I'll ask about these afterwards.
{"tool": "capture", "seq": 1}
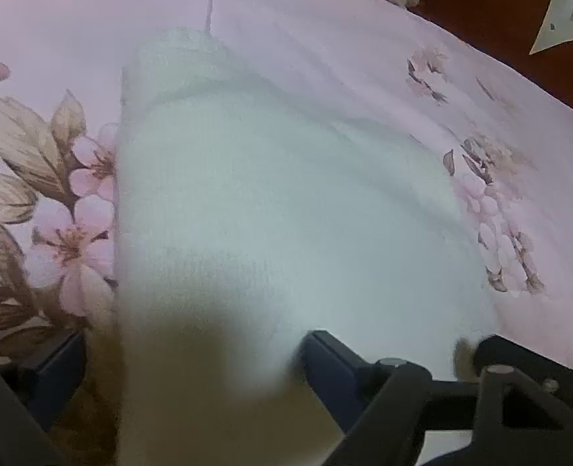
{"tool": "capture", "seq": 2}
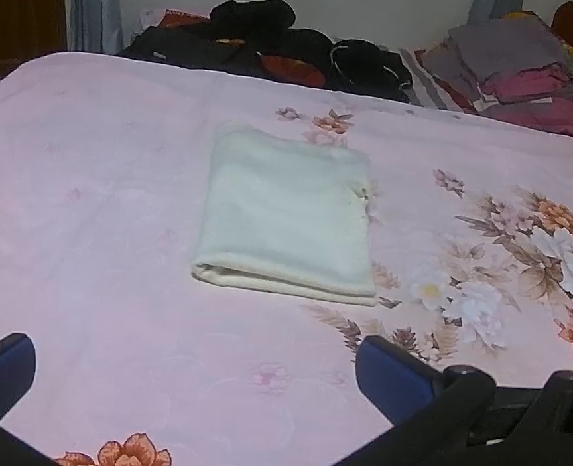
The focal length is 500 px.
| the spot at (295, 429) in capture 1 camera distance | 15.3 cm. |
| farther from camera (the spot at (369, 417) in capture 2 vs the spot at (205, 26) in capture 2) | The spot at (205, 26) in capture 2. |
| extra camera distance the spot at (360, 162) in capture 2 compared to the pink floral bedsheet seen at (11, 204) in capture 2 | 12.9 cm. |
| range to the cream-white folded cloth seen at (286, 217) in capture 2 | 52.2 cm. |
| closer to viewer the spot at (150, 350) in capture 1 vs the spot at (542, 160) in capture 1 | The spot at (150, 350) in capture 1. |
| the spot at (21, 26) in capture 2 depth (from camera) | 199.3 cm. |
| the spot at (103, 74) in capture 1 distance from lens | 21.7 cm. |
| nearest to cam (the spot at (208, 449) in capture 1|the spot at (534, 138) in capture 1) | The spot at (208, 449) in capture 1. |
